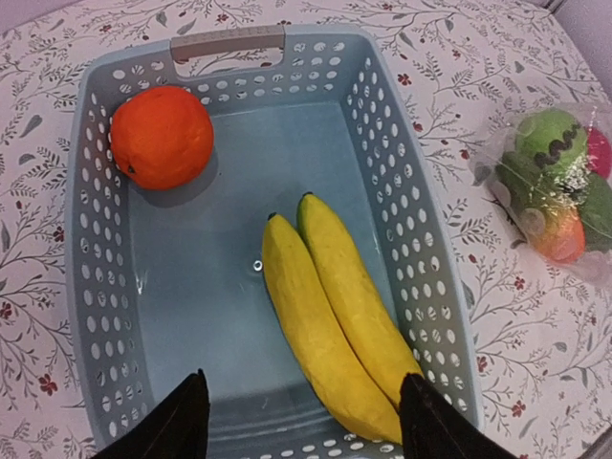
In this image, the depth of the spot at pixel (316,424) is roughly 0.206 m.
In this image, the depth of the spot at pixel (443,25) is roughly 0.352 m.
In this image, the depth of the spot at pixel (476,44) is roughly 0.352 m.
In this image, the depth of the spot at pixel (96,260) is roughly 0.169 m.
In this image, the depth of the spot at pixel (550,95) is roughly 0.353 m.
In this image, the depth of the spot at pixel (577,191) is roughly 0.207 m.
